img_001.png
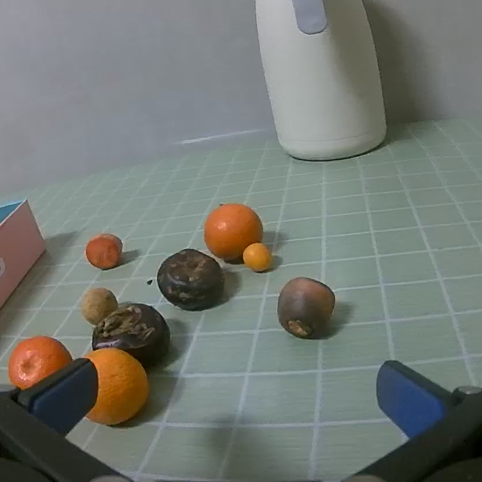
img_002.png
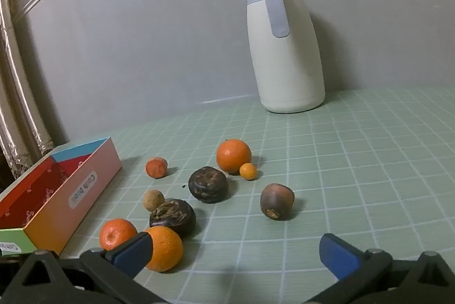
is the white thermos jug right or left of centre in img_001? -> right
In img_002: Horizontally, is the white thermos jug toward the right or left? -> right
